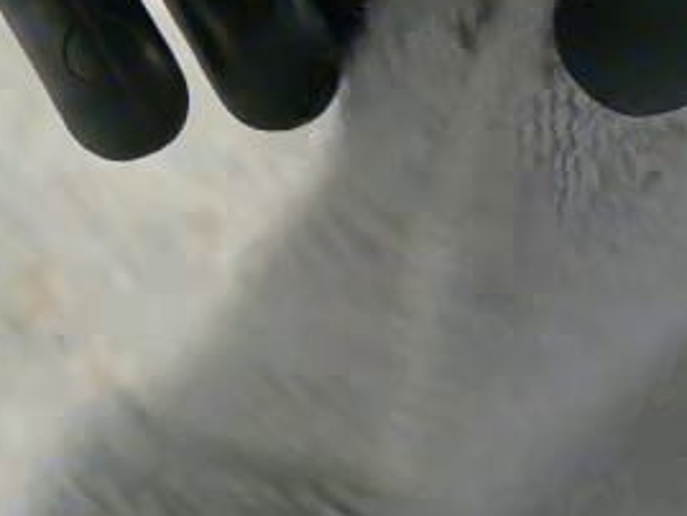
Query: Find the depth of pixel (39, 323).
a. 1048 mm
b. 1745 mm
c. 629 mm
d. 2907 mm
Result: c.
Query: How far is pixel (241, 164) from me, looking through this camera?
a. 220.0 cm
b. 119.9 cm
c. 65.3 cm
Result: c.
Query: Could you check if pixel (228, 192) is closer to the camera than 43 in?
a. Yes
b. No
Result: a.
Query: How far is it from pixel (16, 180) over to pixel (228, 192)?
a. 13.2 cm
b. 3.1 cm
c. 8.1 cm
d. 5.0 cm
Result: a.
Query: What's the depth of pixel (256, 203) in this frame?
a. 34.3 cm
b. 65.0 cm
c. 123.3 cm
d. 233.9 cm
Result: b.
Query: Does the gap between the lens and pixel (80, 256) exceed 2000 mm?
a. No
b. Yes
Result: a.
